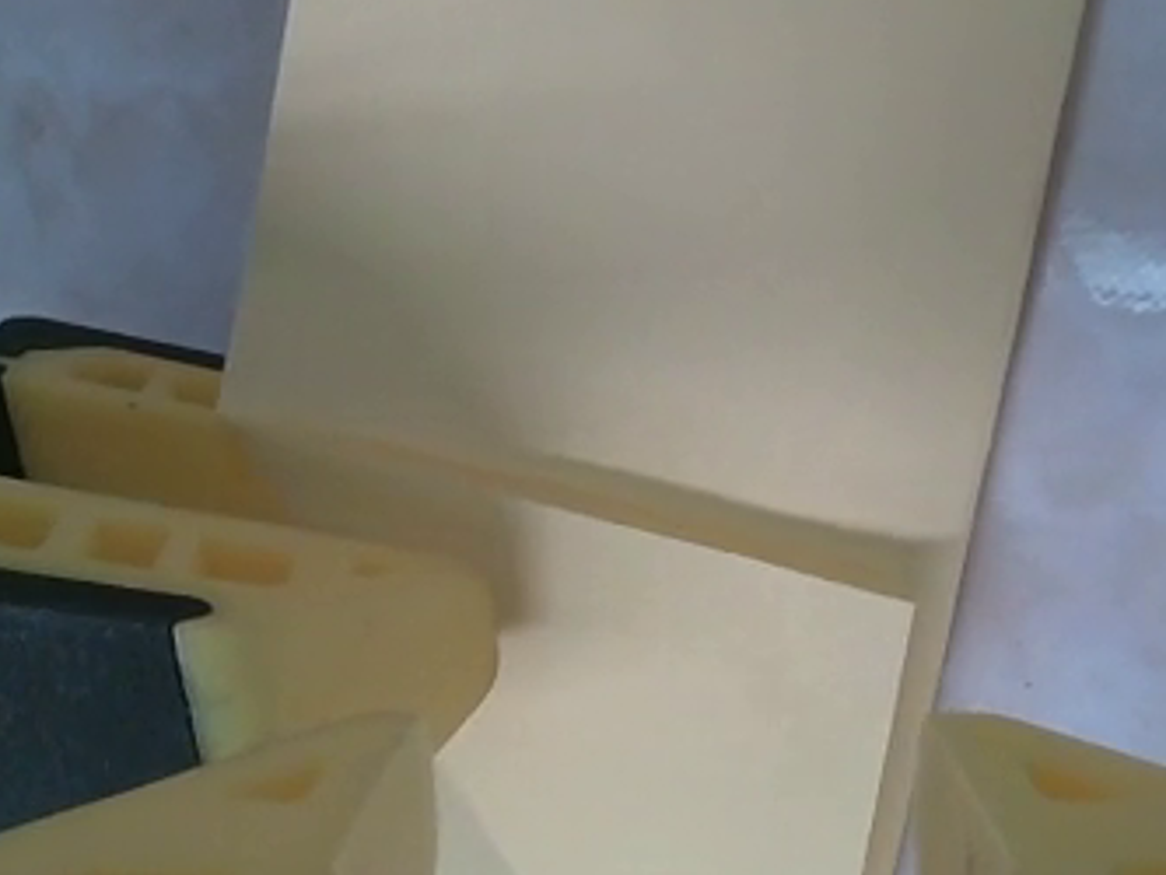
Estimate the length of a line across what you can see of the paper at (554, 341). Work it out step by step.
True size: about 8.8 cm
Opposite edges: (248, 293), (992, 410)
Size in pixels = sqrt((992 - 248)^2 + (410 - 293)^2) = 753 px
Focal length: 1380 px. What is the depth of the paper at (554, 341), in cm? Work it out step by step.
Distance = focal length * true size / size in pixels = 1380 * 8.8 / 753 = 16.1 cm
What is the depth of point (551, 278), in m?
0.157
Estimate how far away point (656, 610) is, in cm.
15.8
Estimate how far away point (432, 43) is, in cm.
15.8
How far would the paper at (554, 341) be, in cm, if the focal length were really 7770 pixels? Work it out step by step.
Distance = focal length * true size / size in pixels = 7770 * 8.8 / 753 = 90.8 cm
